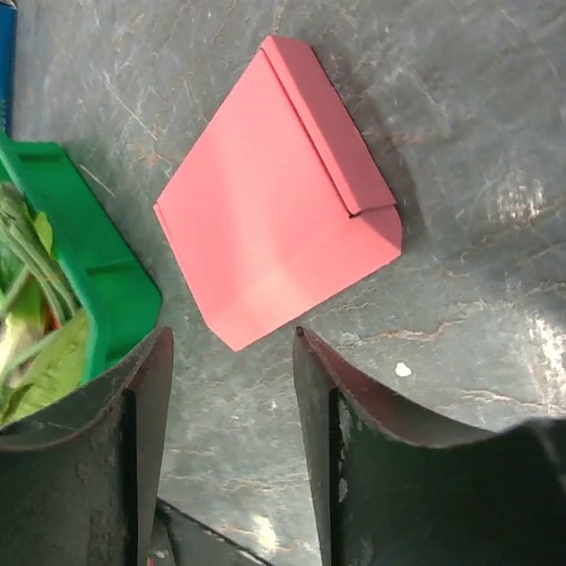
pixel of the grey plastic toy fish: not visible
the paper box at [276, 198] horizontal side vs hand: right
